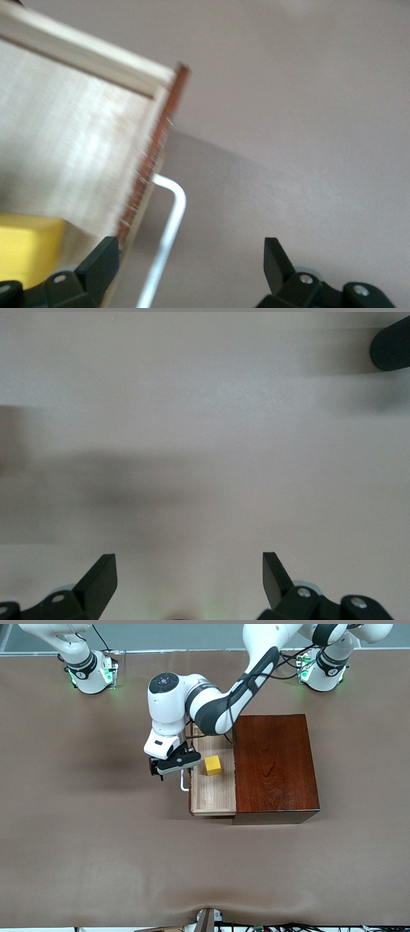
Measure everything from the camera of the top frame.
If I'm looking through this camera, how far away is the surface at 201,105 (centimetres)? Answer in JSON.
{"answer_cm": 36.4}
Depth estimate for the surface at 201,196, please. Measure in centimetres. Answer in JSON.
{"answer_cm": 34.9}
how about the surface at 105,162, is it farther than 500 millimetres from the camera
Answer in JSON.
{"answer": false}
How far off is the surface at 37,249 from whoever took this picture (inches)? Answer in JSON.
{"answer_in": 6.9}
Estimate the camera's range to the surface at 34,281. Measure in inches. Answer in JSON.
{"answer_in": 7.0}
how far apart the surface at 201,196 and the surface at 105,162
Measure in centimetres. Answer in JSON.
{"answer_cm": 15.8}
